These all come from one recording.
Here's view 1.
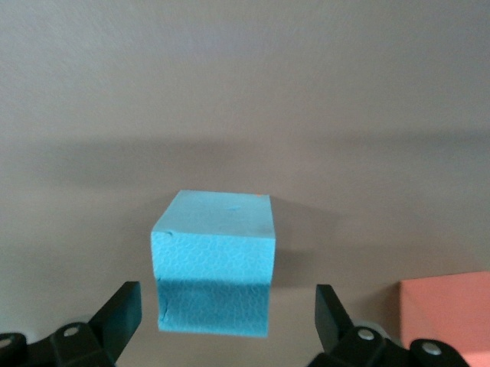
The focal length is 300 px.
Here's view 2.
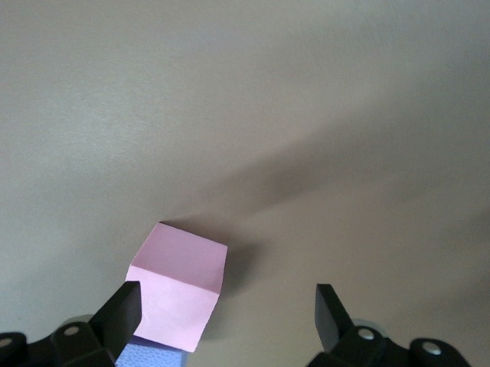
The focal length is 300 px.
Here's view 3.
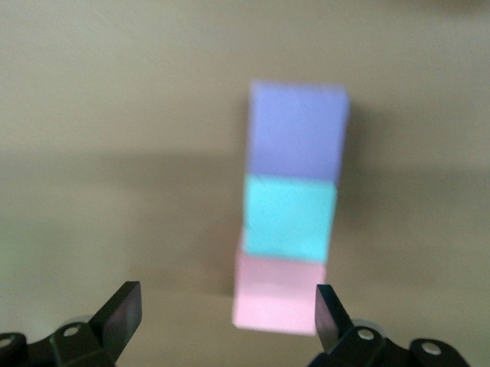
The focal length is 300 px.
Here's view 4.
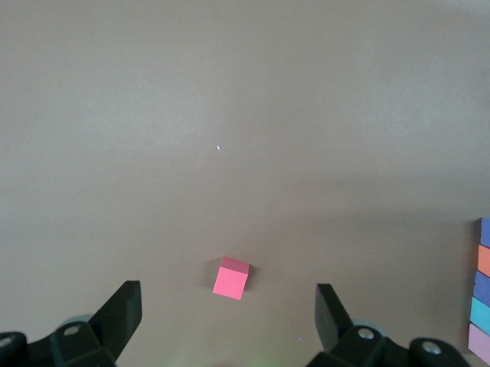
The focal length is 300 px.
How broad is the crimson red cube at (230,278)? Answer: 6.4 centimeters
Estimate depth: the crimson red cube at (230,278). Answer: 61.6 centimeters
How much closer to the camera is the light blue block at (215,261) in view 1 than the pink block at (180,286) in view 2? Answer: 5.6 centimeters
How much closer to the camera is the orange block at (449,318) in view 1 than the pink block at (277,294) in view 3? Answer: 4.9 centimeters
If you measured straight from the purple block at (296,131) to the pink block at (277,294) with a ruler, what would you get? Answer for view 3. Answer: 12.2 centimeters
